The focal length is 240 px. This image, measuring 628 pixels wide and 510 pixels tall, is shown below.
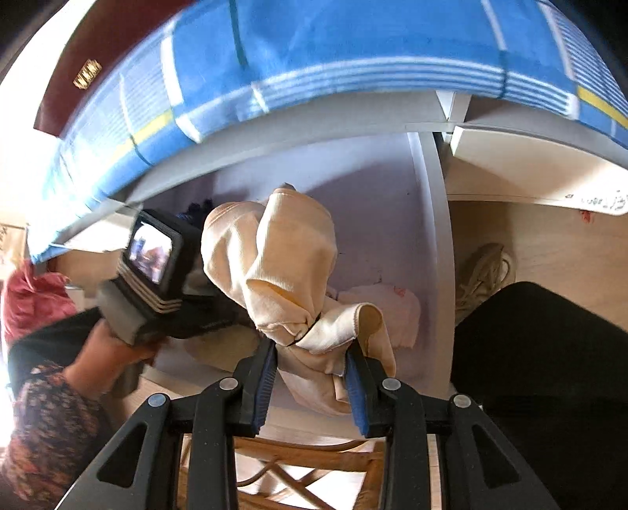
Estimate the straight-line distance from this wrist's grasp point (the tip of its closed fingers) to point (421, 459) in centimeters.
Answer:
9.2

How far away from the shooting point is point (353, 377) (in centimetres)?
8.6

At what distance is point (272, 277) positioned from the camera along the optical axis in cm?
9.6

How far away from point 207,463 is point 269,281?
0.070 m

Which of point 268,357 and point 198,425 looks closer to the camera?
point 198,425

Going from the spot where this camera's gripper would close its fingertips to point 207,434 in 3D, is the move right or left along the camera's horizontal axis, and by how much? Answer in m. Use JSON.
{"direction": "left", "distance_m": 0.028}

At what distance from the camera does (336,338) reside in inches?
3.66

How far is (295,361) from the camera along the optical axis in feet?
0.336

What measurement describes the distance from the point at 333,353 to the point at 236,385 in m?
0.044

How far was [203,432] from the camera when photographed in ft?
0.167

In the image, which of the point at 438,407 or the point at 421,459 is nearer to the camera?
the point at 421,459

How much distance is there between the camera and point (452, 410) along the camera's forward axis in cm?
5.9

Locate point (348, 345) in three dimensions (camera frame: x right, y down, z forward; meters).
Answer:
(0.018, 0.032, 0.100)

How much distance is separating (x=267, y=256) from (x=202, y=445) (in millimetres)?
72

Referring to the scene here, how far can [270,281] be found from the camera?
9.6 centimetres

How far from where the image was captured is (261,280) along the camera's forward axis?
9.7 centimetres

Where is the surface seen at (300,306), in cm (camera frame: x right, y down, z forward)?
(-0.3, 1.5, 9.9)

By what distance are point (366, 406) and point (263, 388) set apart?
1.46 inches

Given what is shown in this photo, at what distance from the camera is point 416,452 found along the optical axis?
4.5 centimetres

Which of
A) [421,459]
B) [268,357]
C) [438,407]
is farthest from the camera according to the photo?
[268,357]

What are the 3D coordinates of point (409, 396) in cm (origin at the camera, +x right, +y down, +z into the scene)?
(3.4, 4.1, 6.7)

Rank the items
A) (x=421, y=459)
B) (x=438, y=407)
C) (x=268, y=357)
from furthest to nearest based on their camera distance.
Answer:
(x=268, y=357)
(x=438, y=407)
(x=421, y=459)

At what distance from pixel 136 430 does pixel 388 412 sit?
0.080 metres

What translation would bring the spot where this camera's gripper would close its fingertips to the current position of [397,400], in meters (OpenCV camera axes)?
(0.028, 0.005, -0.063)

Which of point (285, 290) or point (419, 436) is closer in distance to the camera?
point (419, 436)

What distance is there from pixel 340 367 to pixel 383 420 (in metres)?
0.039
